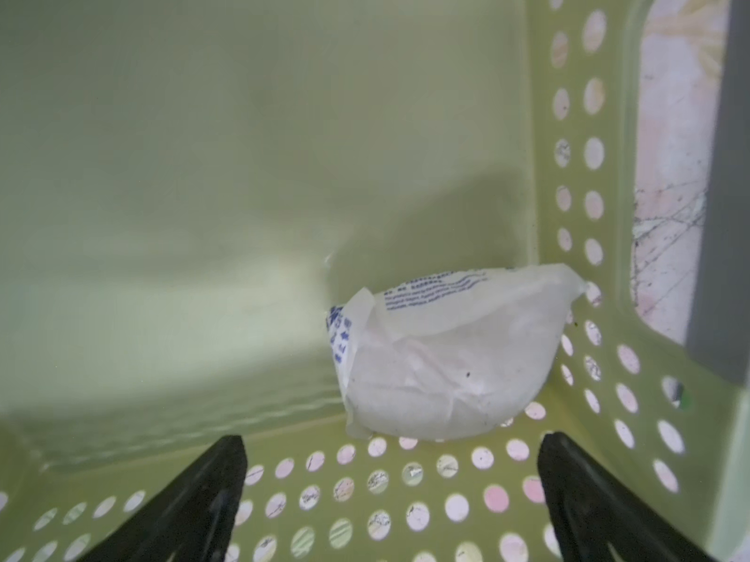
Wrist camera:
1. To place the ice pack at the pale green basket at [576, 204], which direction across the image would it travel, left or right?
right
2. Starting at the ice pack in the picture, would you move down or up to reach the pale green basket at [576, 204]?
up
